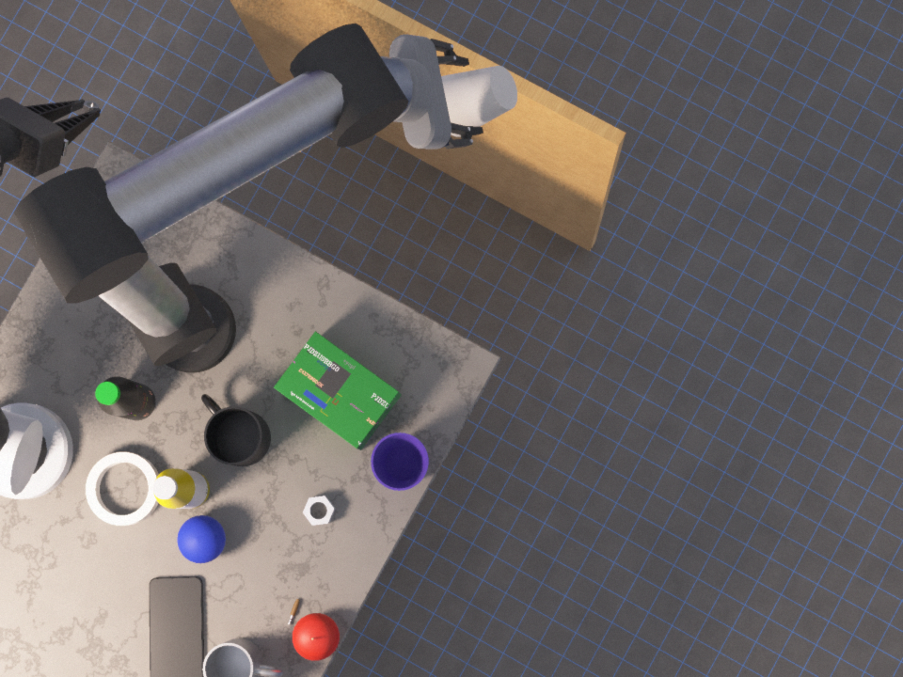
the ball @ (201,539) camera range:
2.2m
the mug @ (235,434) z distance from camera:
2.3m
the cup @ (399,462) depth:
2.3m
